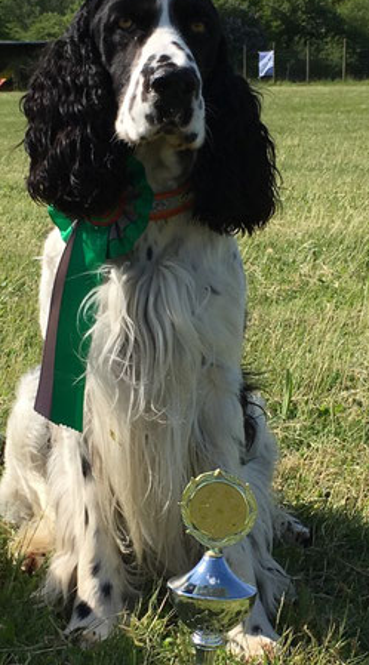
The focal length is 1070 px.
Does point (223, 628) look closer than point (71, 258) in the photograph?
Yes

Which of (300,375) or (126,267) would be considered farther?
(300,375)

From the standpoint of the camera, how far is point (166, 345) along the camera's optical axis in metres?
2.97

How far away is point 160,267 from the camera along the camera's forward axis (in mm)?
2987

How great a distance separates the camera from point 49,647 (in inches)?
107

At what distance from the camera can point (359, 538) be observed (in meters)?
3.47

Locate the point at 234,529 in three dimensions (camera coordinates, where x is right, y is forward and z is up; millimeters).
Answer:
(112, 2376, -438)

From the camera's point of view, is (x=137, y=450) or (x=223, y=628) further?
(x=137, y=450)

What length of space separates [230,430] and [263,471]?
329 mm

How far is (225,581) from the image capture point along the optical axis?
2369 millimetres

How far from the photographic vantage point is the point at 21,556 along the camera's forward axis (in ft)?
10.6

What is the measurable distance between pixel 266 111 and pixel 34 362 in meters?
21.8

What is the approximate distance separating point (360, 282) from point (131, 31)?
140 inches

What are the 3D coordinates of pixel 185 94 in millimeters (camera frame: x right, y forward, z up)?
(3, 2722, 602)

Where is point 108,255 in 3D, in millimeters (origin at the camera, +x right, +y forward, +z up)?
(-211, 2990, 215)

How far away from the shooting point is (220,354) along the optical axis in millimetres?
3011

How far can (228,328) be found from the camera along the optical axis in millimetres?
3017

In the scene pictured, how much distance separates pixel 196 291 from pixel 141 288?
153mm

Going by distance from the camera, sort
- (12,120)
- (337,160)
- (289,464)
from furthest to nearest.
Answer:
(12,120) > (337,160) > (289,464)

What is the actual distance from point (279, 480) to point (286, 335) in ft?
4.45

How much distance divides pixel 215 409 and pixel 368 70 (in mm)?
50052

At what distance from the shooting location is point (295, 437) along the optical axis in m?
4.10

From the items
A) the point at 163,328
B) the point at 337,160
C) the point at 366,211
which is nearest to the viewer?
the point at 163,328
